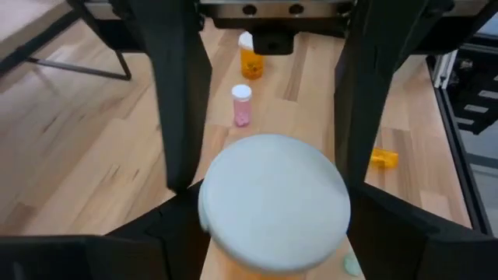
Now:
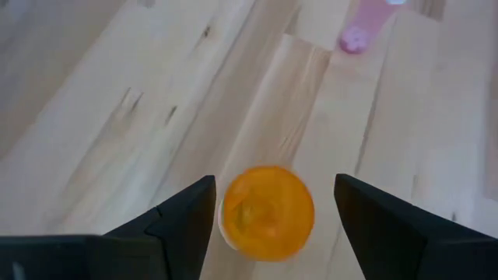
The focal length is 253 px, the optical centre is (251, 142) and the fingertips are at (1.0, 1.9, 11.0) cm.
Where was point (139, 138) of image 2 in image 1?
[117, 189]
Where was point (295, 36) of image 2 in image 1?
[208, 123]
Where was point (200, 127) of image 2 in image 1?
[152, 178]
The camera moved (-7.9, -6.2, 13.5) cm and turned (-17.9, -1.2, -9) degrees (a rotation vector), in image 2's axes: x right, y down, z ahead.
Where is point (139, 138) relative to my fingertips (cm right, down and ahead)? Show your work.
Match in image 1: (117, 189)
Lens distortion: small
With the camera's turn undone = (117, 189) rotated by (17.9, 1.2, 9) degrees = (124, 88)
Shift in y = 88 - 138 = -50 px
Pixels from centre = 88 - 142 = -54 px
Depth = (focal length * move down - pixels from centre * move ahead) / shift = (253 * (-6.2) - (-54) * 13.5) / (-50) = (-1568.6 - (-729)) / (-50) = -839.6 / (-50) = 16.8 cm
Right of the camera = (x - centre x) * depth / focal length = (139 - 251) * 16.8 / 253 = -7.4 cm
Down from the camera = (y - centre y) * depth / focal length = (138 - 142) * 16.8 / 253 = -0.3 cm
Offset = (right, down, depth) - fingertips = (-7.4, -0.3, 16.8) - (1.0, 1.9, 11.0) = (-8.4, -2.2, 5.8) cm
Would closing now pinch that exact spot? no
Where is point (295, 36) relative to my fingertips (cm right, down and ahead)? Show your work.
Match in image 1: (208, 123)
Lens distortion: small
With the camera's turn undone = (208, 123) rotated by (17.9, 1.2, 9) degrees = (221, 32)
Shift in x = 221 - 295 = -74 px
Pixels from centre = 221 - 251 = -30 px
Depth = (focal length * move right - pixels from centre * move ahead) / shift = (253 * (-7.9) - (-30) * 13.5) / (-74) = (-1998.7 - (-405)) / (-74) = -1593.7 / (-74) = 21.5 cm
Right of the camera = (x - centre x) * depth / focal length = (295 - 251) * 21.5 / 253 = 3.7 cm
Down from the camera = (y - centre y) * depth / focal length = (36 - 142) * 21.5 / 253 = -9.0 cm
Offset = (right, down, depth) - fingertips = (3.7, -9.0, 21.5) - (1.0, 1.9, 11.0) = (2.7, -10.9, 10.5) cm
Would closing now pinch that exact spot? no
